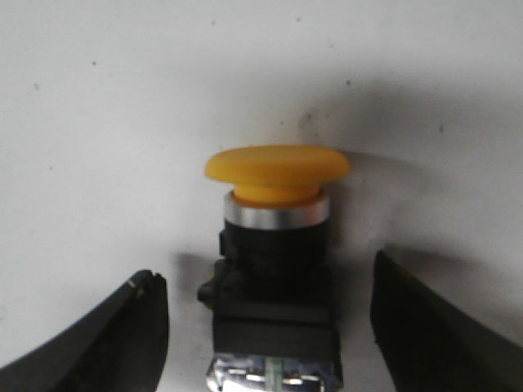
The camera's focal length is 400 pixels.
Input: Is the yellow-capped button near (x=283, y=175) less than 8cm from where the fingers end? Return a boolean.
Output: True
